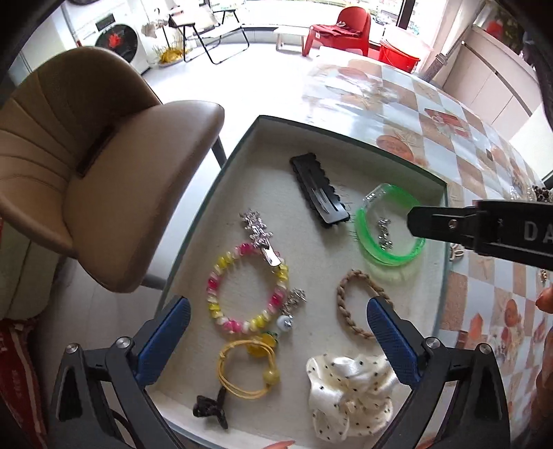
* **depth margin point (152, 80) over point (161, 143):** 848 mm
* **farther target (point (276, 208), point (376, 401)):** point (276, 208)
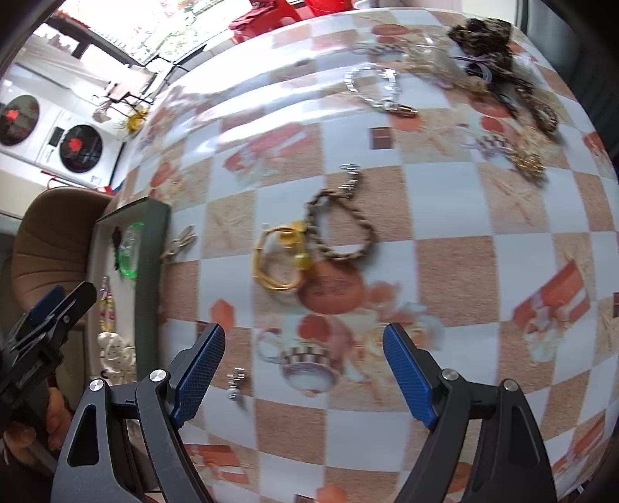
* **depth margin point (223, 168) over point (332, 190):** 57 mm
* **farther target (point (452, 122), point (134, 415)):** point (452, 122)
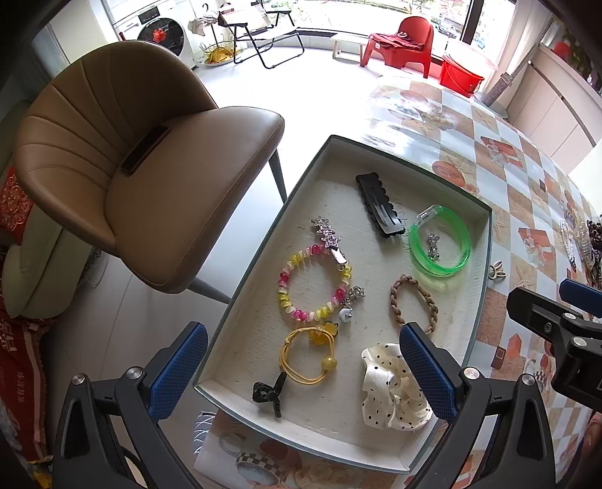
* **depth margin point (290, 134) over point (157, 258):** 672 mm
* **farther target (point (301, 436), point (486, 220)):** point (486, 220)
